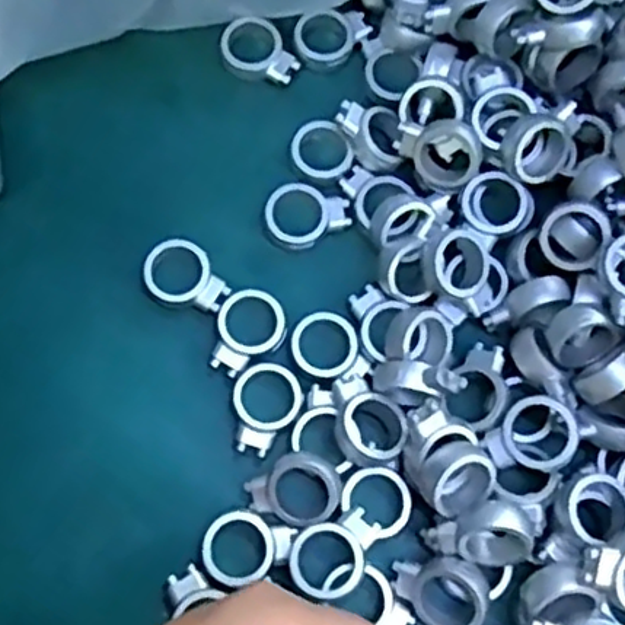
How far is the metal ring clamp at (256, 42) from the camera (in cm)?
35.5
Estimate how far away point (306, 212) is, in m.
0.334
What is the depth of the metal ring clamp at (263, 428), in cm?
31.5
